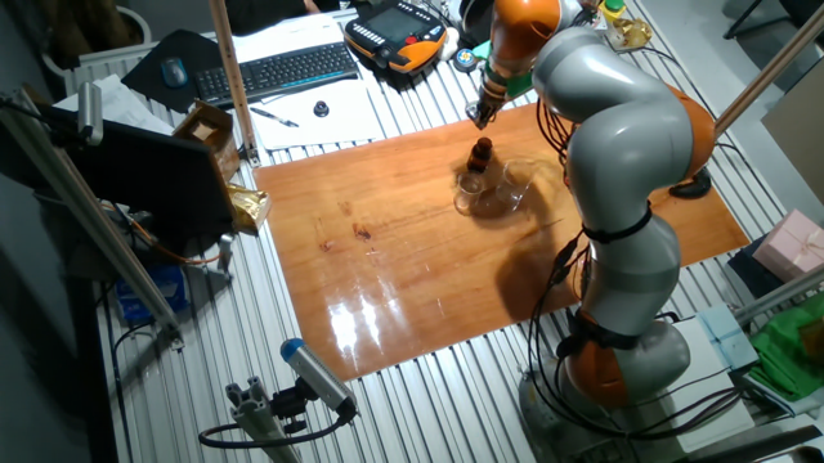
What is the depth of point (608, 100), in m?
0.92
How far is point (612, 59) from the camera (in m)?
0.92
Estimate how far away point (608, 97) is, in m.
0.91
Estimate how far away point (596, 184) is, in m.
0.82
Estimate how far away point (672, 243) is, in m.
0.88
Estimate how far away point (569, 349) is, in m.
0.98
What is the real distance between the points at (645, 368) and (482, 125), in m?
0.72
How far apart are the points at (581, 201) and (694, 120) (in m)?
0.19
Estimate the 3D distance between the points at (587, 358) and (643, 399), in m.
0.12
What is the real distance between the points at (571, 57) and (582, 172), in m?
0.22
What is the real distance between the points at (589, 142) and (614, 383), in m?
0.40
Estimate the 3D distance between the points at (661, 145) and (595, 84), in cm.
17.0
